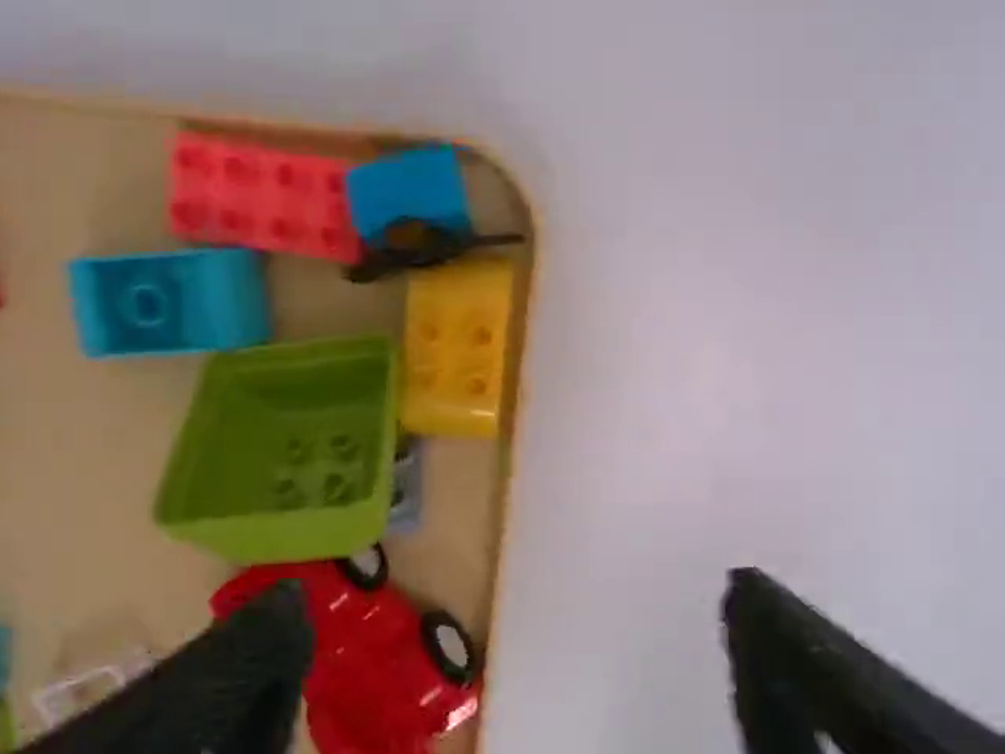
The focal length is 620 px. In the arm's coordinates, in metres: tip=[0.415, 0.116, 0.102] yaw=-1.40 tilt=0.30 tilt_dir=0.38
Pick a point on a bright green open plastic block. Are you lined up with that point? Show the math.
Bright green open plastic block: at (283, 446)
Spot straight below the gripper: (541, 424)
Error right in the image ≈ -0.079 m
Error up in the image ≈ -0.001 m
Image right, in the arm's axes = (cos(yaw), sin(yaw)) = (cos(-1.40), sin(-1.40)) = (0.170, -0.985)
Image up, in the arm's axes = (-sin(yaw), cos(yaw)) = (0.985, 0.170)
Move = error right × image right + error up × image up = -0.079 × (0.170, -0.985) + (-0.001) × (0.985, 0.170) = (-0.014, 0.078) m
Goal = tip + move = (0.415, 0.116) + (-0.014, 0.078) = (0.401, 0.194) m
Distance to move = √((-0.014)² + 0.078²) = 0.079 m
Lined up (within 0.02 m)? 0.079 ≥ 0.02, so no
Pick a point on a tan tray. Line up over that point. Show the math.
Tan tray: at (500, 465)
Spot straight below the gripper: (541, 424)
Error right in the image ≈ -0.015 m
Error up in the image ≈ -0.015 m
Image right, in the arm's axes = (cos(yaw), sin(yaw)) = (cos(-1.40), sin(-1.40)) = (0.170, -0.985)
Image up, in the arm's axes = (-sin(yaw), cos(yaw)) = (0.985, 0.170)
Move = error right × image right + error up × image up = -0.015 × (0.170, -0.985) + (-0.015) × (0.985, 0.170) = (-0.017, 0.012) m
Goal = tip + move = (0.415, 0.116) + (-0.017, 0.012) = (0.398, 0.128) m
Distance to move = √((-0.017)² + 0.012²) = 0.021 m
Lined up to begin with (within 0.02 m)? 0.021 ≥ 0.02, so no
